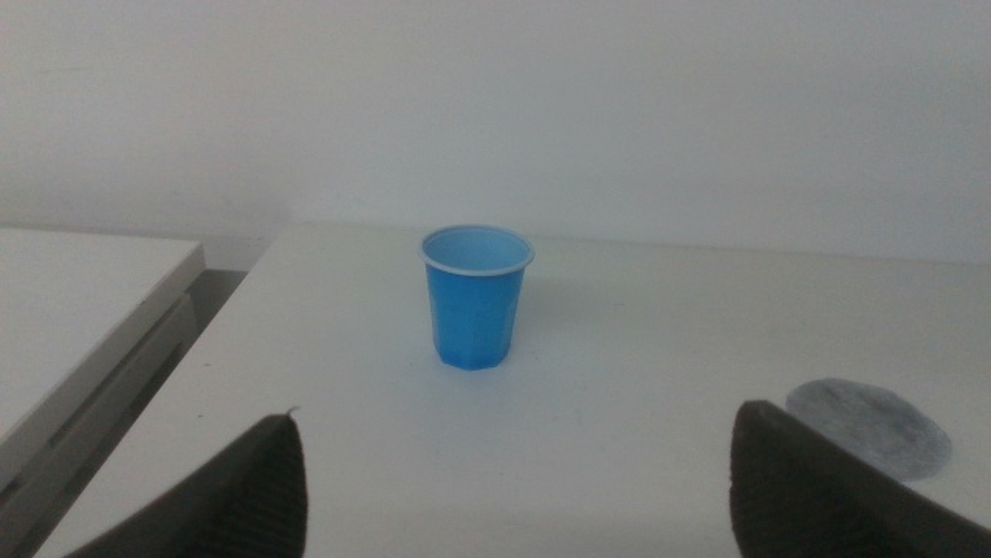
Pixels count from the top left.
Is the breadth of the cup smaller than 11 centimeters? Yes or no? Yes
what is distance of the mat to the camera About 42.3 centimeters
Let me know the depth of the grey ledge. About 47.6 centimeters
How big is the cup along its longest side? About 9.5 centimeters
